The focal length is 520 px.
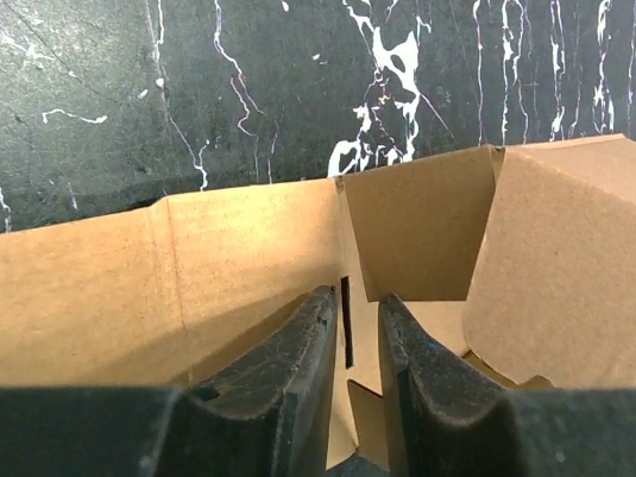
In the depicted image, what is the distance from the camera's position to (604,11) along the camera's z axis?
35.1cm

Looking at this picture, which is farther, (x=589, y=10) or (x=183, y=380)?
(x=589, y=10)

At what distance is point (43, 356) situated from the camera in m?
0.110

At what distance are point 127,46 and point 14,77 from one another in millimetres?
25

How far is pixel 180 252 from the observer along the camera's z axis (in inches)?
5.10

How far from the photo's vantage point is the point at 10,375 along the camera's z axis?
106 millimetres

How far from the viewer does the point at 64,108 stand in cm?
11.4

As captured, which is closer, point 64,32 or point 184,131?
point 64,32

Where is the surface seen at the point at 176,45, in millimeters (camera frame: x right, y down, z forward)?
(-35, -47, 130)

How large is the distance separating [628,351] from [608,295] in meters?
0.013

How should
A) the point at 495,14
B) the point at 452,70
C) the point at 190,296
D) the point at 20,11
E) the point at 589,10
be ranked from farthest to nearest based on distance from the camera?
1. the point at 589,10
2. the point at 495,14
3. the point at 452,70
4. the point at 190,296
5. the point at 20,11

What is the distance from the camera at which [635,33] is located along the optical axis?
0.413 m

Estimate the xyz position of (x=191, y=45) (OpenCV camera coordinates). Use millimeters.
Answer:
(-31, -49, 133)

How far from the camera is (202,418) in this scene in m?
0.042

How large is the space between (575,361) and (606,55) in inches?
13.37

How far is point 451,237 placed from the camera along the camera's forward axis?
13.0 cm

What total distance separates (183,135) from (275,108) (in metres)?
0.031

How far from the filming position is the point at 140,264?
12.3 cm

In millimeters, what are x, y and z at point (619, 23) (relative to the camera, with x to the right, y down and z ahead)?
(235, -167, 378)

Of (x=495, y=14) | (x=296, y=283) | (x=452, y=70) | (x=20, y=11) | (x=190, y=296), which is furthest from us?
(x=495, y=14)

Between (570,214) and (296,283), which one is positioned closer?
(570,214)

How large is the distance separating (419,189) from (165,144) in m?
0.066

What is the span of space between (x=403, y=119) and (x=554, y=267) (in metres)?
0.102
